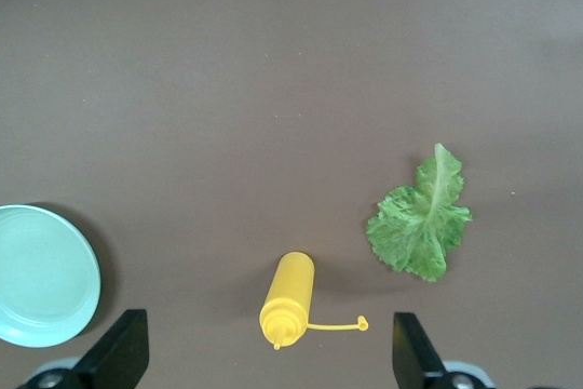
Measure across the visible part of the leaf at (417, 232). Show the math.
Physical span ≈ 13.5 cm
Endpoints: (386, 264), (462, 186)
Apparent span = √((462 - 386)² + (264 - 186)²) = 109 px
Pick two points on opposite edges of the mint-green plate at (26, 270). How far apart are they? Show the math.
Physical span ≈ 19.5 cm
Endpoints: (26, 205), (26, 346)
Apparent span = 346 - 205 = 141 px
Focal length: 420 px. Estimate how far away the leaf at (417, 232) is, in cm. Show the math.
Depth = focal length · physical span / apparent span = 420 · 13.5 / 109 = 52.0 cm
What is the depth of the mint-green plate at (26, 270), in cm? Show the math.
Depth = focal length · physical span / apparent span = 420 · 19.5 / 141 = 58.1 cm
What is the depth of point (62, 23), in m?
0.513
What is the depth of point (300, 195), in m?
0.528
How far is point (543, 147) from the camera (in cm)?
49.9
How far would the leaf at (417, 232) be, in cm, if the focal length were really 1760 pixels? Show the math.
Depth = focal length · physical span / apparent span = 1760 · 13.5 / 109 = 218.0 cm
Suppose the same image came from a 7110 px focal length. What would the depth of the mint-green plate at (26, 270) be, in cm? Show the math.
Depth = focal length · physical span / apparent span = 7110 · 19.5 / 141 = 983.3 cm
